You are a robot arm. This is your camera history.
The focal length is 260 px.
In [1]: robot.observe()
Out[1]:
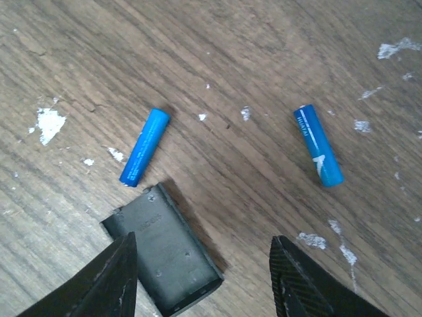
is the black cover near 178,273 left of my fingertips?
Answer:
Yes
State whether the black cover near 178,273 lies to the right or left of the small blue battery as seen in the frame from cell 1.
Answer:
Left
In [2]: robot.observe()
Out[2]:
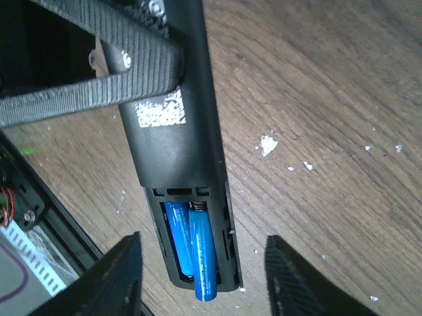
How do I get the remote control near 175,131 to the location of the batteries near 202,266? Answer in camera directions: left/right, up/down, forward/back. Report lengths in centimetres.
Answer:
Right: 1.0 cm / down: 5.8 cm / forward: 1.9 cm
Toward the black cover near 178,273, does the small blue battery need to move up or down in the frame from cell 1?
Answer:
Down
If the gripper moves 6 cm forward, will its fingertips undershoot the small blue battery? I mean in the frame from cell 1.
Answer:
No
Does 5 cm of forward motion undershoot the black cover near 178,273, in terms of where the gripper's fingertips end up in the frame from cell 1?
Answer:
No
